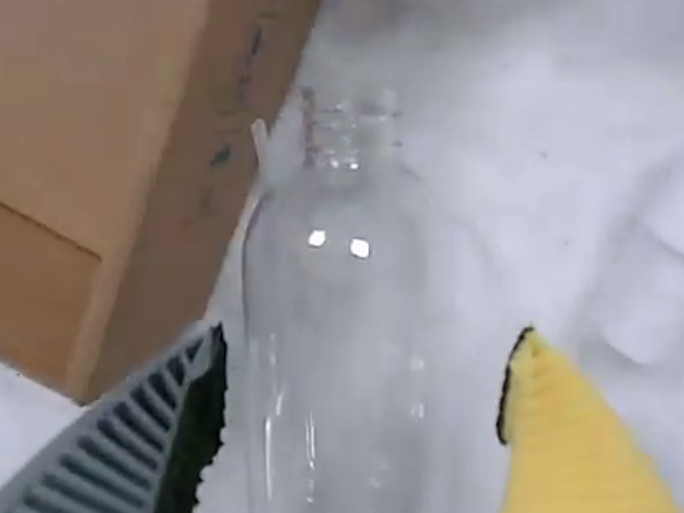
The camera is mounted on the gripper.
### If I'm looking through this camera, how far away is the cardboard box at (178, 175) (cm)?
13.7 centimetres

### What's the z-distance of pixel (63, 9) from the camera (cm)?
18.2 centimetres

### Distance of pixel (233, 229) from the lens (cm)?
18.1 centimetres

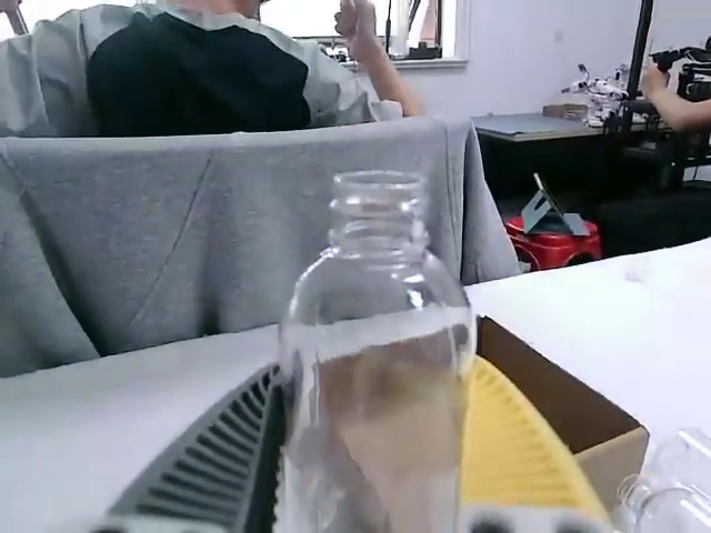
### If I'm looking through this camera, how far away is the bottle at (374, 365) (cm)?
9.8 centimetres

### What's the z-distance of the box at (562, 410) from the camera (cm)?
31.8 centimetres

### Distance of pixel (78, 431) from the lens (cm)?
36.7 centimetres

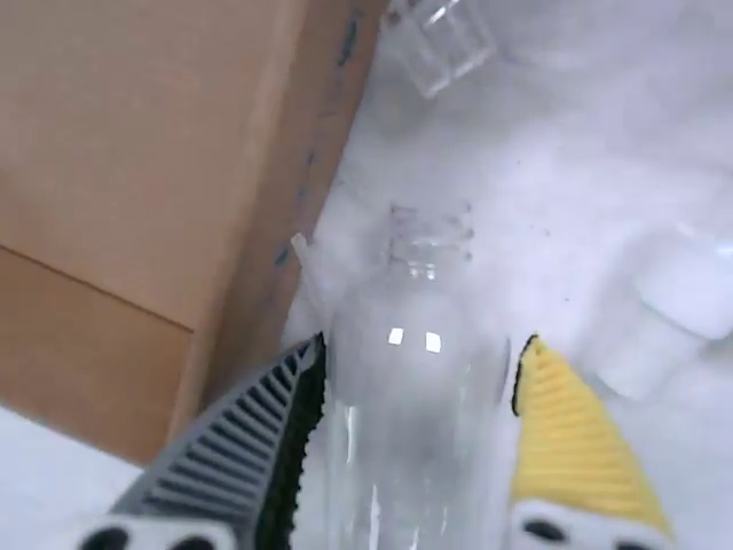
### If I'm looking through this camera, how far away is pixel (526, 26) (cm)?
12.4 centimetres

### What's the z-distance of pixel (572, 64) from the camera (cm)?
12.4 centimetres

### Distance of pixel (387, 378) from the lens (cm)?
14.4 centimetres

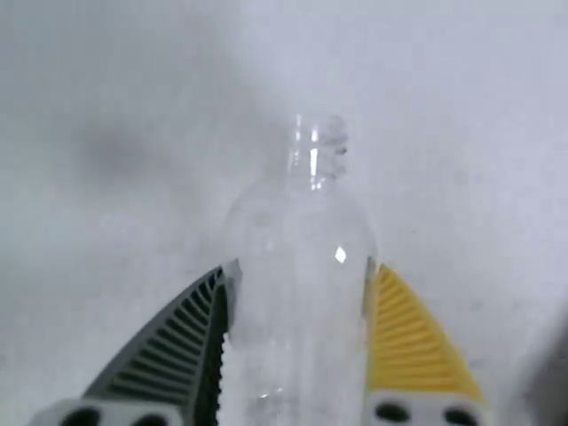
### If I'm looking through this camera, how far away is pixel (538, 185) (cm)?
20.2 centimetres

### What's the z-distance of pixel (88, 289) from the camera (cm)?
16.6 centimetres

### Distance of pixel (526, 222) from the lens (cm)?
20.1 centimetres

